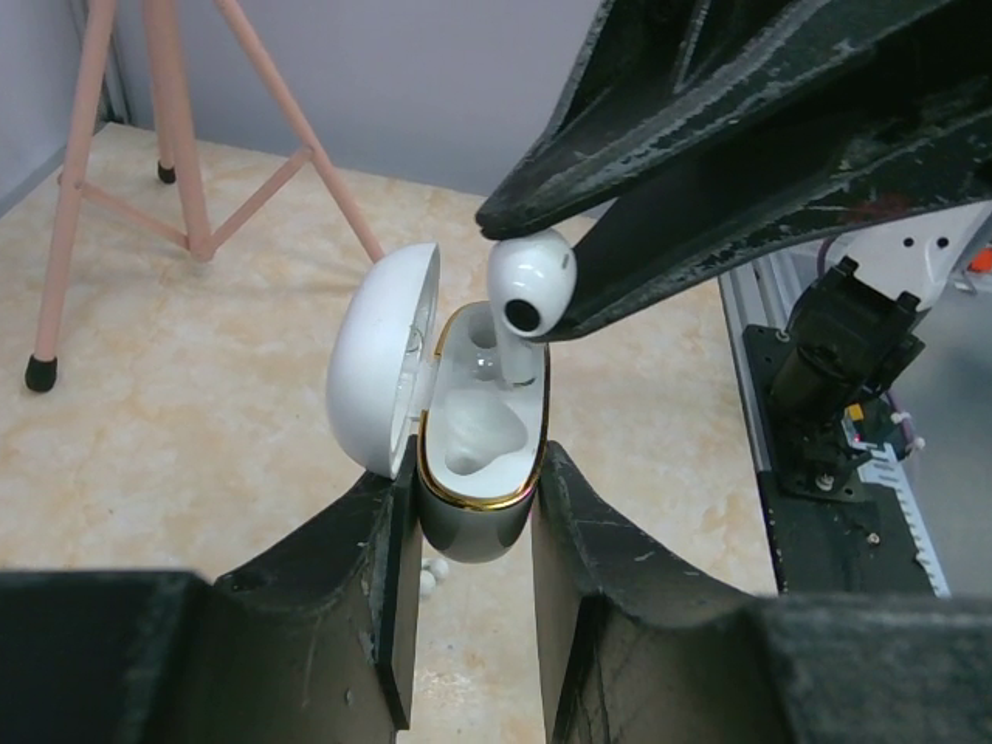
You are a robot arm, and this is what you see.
Question: I need the length of the white lid. (Unit: millimeters) Roughly is fine.
Answer: 40

Question: How much distance separates the camera from the charging case, in millimeters? Roughly is fine.
Answer: 119

Question: what is distance between the charging case at (406, 391) and the white lid at (378, 352)
(Unit: millimeters) Roughly is fine.
Answer: 12

